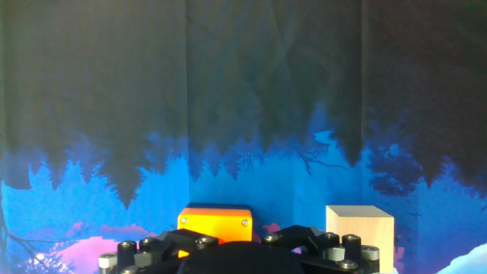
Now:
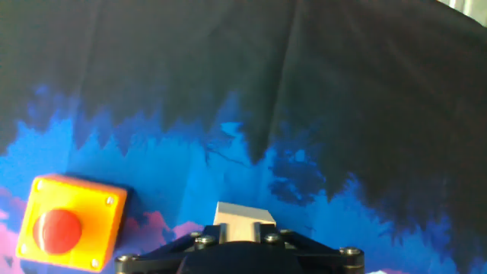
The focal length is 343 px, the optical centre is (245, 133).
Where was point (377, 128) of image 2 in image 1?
[462, 109]
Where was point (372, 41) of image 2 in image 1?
[442, 28]
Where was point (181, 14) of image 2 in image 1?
[260, 42]
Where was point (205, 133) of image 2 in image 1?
[302, 145]
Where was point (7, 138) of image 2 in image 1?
[134, 182]
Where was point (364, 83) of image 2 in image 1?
[443, 69]
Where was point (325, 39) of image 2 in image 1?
[397, 36]
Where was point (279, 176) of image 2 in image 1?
[378, 172]
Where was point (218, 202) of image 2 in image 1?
[327, 205]
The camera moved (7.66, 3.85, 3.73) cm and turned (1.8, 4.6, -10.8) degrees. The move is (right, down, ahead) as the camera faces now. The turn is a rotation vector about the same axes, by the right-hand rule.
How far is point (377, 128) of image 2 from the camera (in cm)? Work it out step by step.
In image 1: (462, 109)
Lens distortion: small
With the camera's turn undone = (462, 109) rotated by (-1.8, -4.6, 10.8) degrees = (425, 157)
Shift in x = 425 - 377 = 48 px
Pixels from centre = 425 - 245 = 180 px
Depth = (focal length × move right - pixels from centre × move ahead) / shift = (343 × 7.66 - 180 × 3.73) / 48 = (2627.38 - 671.4) / 48 = 1955.98 / 48 = 40.7 cm
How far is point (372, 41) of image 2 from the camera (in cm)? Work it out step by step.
In image 1: (442, 28)
Lens distortion: small
With the camera's turn undone = (442, 28) rotated by (-1.8, -4.6, 10.8) degrees = (420, 78)
Shift in x = 420 - 372 = 48 px
Pixels from centre = 420 - 245 = 175 px
Depth = (focal length × move right - pixels from centre × move ahead) / shift = (343 × 7.66 - 175 × 3.73) / 48 = (2627.38 - 652.75) / 48 = 1974.63 / 48 = 41.1 cm
